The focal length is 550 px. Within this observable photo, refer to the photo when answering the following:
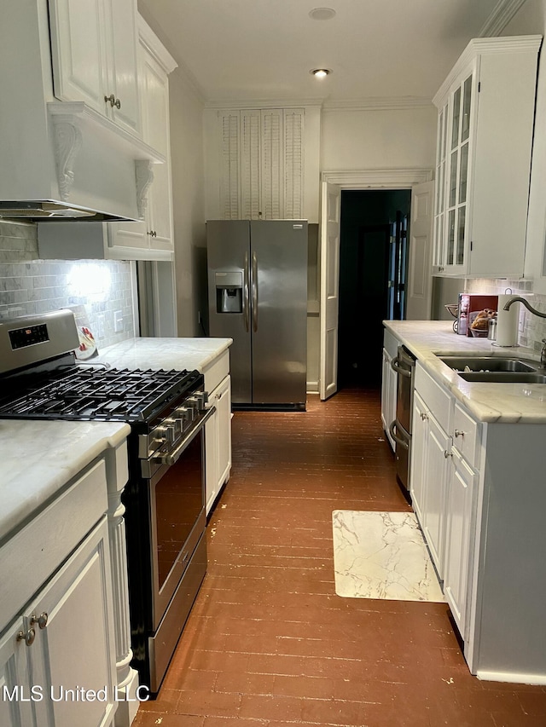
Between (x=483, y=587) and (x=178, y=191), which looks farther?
(x=178, y=191)

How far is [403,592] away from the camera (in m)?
2.36

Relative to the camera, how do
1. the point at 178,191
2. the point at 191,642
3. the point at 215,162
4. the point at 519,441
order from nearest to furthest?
the point at 519,441 < the point at 191,642 < the point at 178,191 < the point at 215,162

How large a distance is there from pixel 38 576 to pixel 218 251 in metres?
4.15

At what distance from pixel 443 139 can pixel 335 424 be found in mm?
2396

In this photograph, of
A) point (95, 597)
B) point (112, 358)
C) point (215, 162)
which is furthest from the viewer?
point (215, 162)

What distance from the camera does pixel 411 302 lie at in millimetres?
5566

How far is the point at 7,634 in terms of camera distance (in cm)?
99

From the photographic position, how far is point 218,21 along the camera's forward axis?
11.7 ft

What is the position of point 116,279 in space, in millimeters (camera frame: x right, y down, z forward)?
(-878, -474, 3064)

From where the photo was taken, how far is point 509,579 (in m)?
1.80

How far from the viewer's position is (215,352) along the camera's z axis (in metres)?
2.85

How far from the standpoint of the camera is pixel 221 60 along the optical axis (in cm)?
425

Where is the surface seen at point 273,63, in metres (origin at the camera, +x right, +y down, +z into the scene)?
(0.00, -2.37, 4.31)

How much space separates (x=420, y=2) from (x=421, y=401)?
2.45 metres

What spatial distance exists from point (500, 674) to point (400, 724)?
0.42 meters

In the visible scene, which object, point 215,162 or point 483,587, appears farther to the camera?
point 215,162

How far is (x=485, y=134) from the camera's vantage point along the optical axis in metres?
2.90

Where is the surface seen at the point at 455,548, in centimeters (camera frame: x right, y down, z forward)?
(68, 69, 204)

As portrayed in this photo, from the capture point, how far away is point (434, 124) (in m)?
5.29

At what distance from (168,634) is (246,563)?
74 centimetres

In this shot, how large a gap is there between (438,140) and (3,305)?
3.18 metres

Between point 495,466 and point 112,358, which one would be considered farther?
point 112,358
